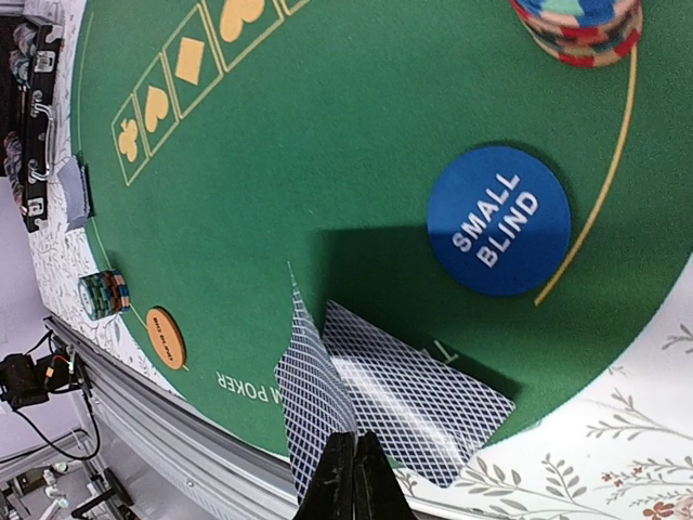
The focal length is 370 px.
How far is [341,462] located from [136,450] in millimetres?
512

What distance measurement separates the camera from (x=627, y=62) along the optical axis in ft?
0.256

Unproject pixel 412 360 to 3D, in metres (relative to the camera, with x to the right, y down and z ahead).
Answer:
(0.024, 0.039, 0.136)

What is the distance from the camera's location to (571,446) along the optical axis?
4.54 inches

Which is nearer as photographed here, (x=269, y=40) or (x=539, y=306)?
(x=539, y=306)

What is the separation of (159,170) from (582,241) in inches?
8.95

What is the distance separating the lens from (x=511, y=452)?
5.11 inches

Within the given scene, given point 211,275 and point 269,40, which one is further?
point 211,275

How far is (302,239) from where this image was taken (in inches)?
6.25

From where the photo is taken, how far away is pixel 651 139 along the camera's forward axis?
0.081 metres

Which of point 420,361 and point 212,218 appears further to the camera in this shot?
point 212,218

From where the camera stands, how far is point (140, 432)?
1.243 feet

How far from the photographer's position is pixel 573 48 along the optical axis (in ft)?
0.259

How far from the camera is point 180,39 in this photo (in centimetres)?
17.5

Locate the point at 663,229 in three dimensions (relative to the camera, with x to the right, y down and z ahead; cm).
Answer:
(9.7, -0.9, 8.5)

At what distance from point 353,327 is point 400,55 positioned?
105 mm

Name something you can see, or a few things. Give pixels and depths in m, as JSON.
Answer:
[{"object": "flat card", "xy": [422, 406], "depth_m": 0.134}, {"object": "blue small-blind disc", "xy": [498, 220], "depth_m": 0.110}]

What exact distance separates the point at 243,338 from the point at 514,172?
16.2 centimetres
